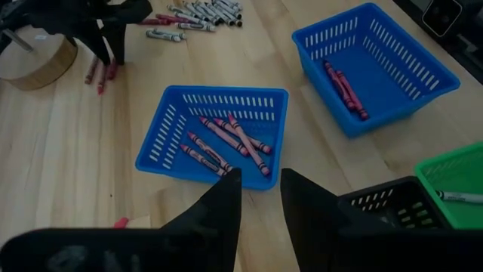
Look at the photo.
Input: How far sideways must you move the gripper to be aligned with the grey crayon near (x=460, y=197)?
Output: Looks like 199 mm right.
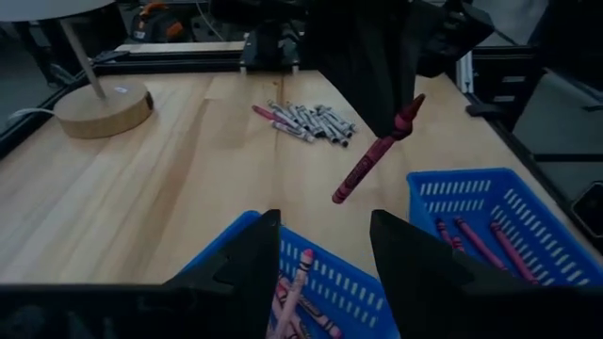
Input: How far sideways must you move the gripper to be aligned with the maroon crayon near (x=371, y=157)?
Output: Looks like 28 mm right.
